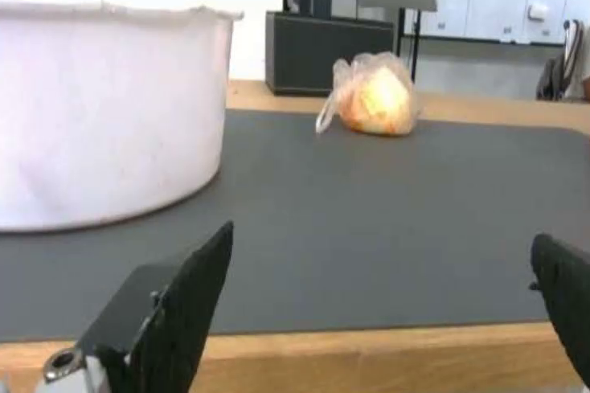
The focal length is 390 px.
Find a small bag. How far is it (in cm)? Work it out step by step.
Pixel: (374, 95)
Opposite edges: (332, 92), (414, 94)
Size in pixels = sqrt((414 - 332)^2 + (94 - 92)^2) = 82 px
Actual size ≈ 9.7 cm
Depth = focal length * actual size / size in pixels = 390 * 9.7 / 82 = 46.1 cm
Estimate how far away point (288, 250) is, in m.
0.25
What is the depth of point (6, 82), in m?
0.19
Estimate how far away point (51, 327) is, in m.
0.18
